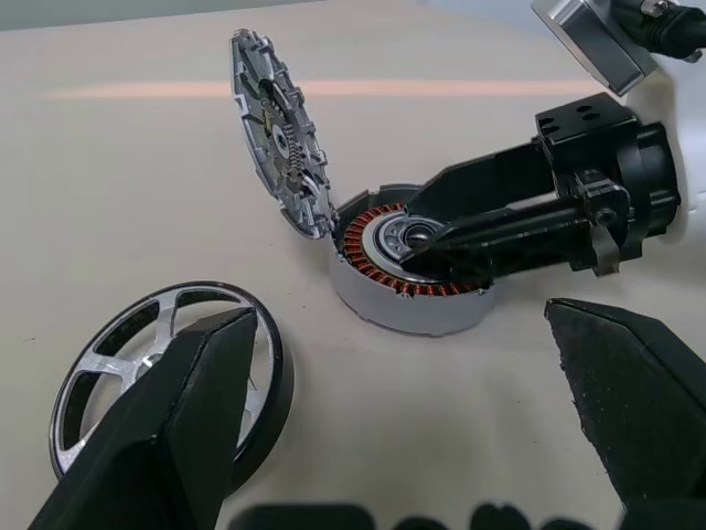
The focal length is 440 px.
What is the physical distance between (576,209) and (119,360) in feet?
0.57

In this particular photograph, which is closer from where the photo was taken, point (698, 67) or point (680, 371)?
point (680, 371)

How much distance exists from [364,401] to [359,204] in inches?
4.05

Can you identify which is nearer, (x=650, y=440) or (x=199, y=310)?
(x=650, y=440)

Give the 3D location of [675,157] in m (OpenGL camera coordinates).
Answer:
(0.110, 0.038, -0.146)

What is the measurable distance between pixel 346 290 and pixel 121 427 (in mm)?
142

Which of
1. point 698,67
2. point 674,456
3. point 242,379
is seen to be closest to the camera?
point 674,456

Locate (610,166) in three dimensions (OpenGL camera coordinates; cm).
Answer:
(9.2, 3.7, -15.4)

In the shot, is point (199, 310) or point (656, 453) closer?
point (656, 453)

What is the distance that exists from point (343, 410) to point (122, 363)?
84mm

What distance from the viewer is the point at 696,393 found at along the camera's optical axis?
61 millimetres

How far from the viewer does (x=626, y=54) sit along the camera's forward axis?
137 mm

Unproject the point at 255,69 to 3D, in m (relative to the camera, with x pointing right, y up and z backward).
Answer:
(-0.037, 0.075, -0.161)

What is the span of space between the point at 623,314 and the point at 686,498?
0.03 m

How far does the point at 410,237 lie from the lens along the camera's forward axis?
20.4 cm

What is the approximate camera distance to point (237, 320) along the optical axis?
0.306 feet

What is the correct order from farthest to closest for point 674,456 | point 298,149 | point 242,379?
point 298,149 → point 242,379 → point 674,456

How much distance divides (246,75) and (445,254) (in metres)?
0.10

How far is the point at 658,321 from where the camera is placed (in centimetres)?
7.7

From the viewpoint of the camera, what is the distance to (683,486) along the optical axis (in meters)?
0.06

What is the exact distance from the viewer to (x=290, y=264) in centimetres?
22.5

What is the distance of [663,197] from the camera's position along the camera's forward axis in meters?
0.15

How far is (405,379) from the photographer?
0.18 meters
